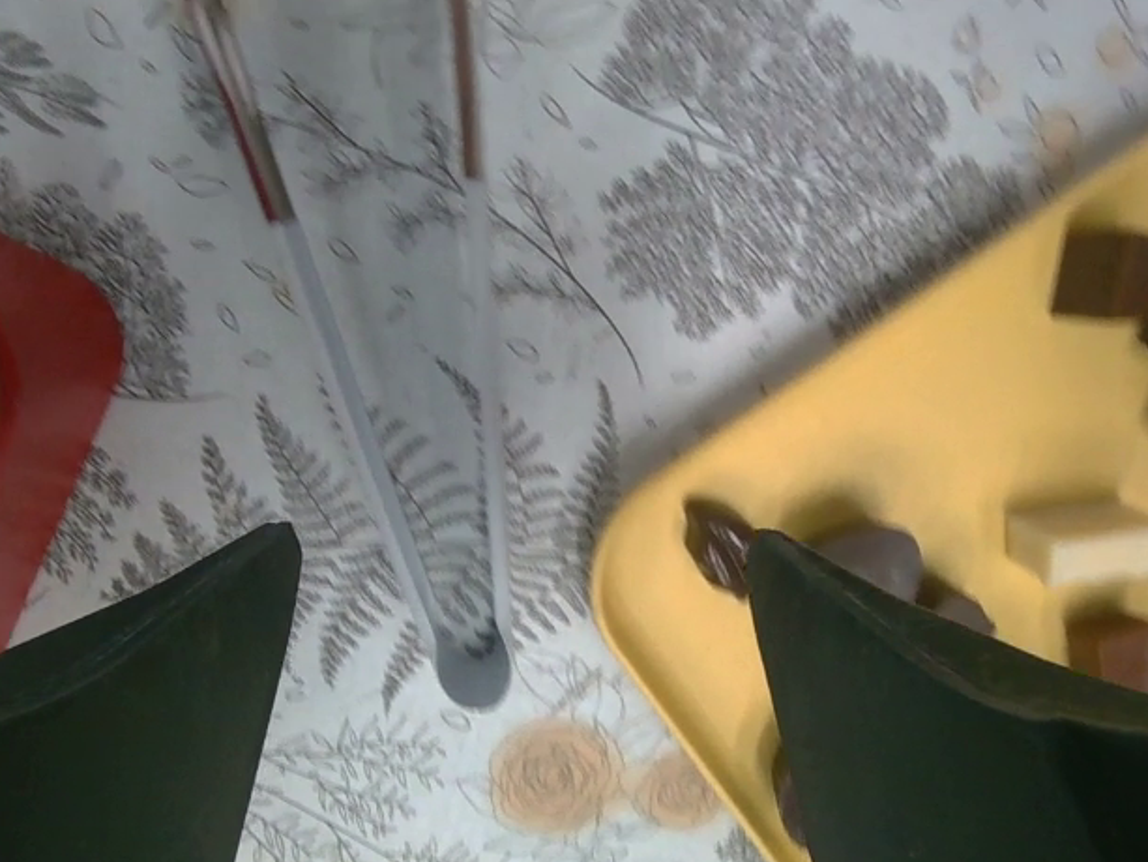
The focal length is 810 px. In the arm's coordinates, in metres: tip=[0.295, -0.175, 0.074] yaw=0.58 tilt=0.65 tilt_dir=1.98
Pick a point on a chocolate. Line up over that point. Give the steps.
Chocolate: pixel (1115, 259)
Where the gripper would land: (497, 456)
Offset right in the image ≈ 0.156 m
Offset up in the image ≈ 0.052 m
Image right, in the arm's axes = (cos(yaw), sin(yaw)) = (cos(0.58), sin(0.58)) = (0.836, 0.548)
Image up, in the arm's axes = (-sin(yaw), cos(yaw)) = (-0.548, 0.836)
Move = offset right × image right + offset up × image up = 0.156 × (0.836, 0.548) + 0.052 × (-0.548, 0.836) = (0.102, 0.129) m
Goal = tip + move = (0.295, -0.175) + (0.102, 0.129) = (0.397, -0.046) m
Length of the move = √(0.102² + 0.129²) = 0.164 m
Lined up before the move (within 0.02 m)? 0.164 ≥ 0.02, so no
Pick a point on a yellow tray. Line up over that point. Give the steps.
Yellow tray: pixel (972, 413)
Where the gripper would land: (497, 456)
Offset right in the image ≈ 0.133 m
Offset up in the image ≈ 0.010 m
Image right, in the arm's axes = (cos(yaw), sin(yaw)) = (cos(0.58), sin(0.58)) = (0.836, 0.548)
Image up, in the arm's axes = (-sin(yaw), cos(yaw)) = (-0.548, 0.836)
Move = offset right × image right + offset up × image up = 0.133 × (0.836, 0.548) + 0.010 × (-0.548, 0.836) = (0.106, 0.081) m
Goal = tip + move = (0.295, -0.175) + (0.106, 0.081) = (0.401, -0.094) m
Length of the move = √(0.106² + 0.081²) = 0.133 m
Lined up before the move (within 0.02 m)? 0.133 ≥ 0.02, so no
